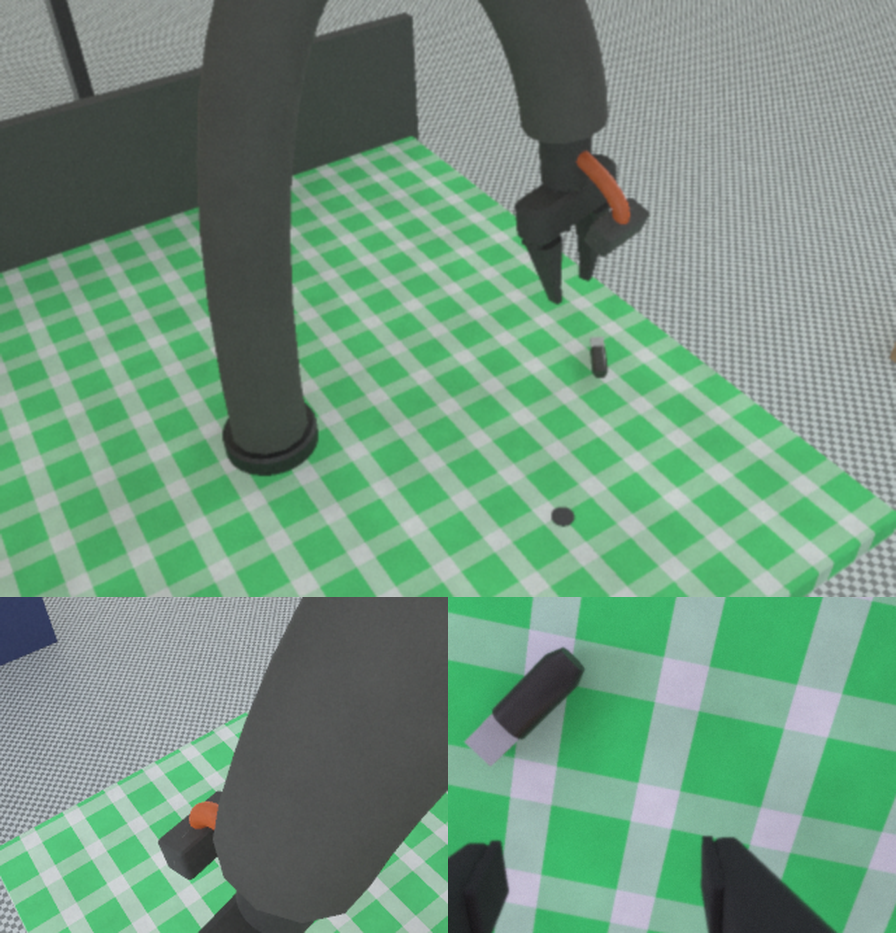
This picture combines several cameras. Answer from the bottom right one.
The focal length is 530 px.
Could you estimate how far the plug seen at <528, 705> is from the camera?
195 mm from the camera.
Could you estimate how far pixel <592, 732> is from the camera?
214 mm from the camera.
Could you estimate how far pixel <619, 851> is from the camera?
230 mm from the camera.
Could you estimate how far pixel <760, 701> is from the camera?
210 mm from the camera.
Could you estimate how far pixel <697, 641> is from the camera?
203 mm from the camera.
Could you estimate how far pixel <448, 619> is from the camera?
200 mm from the camera.
